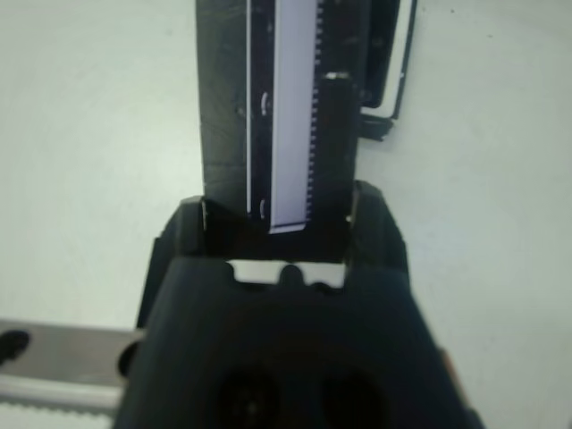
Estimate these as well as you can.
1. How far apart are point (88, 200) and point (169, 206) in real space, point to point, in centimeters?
6.0
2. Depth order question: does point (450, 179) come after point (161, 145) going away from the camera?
no
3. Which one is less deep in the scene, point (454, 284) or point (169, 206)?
point (454, 284)
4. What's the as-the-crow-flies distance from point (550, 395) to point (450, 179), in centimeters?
12.8
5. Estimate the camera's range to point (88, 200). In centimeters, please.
18.5
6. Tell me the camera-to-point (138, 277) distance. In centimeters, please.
17.0
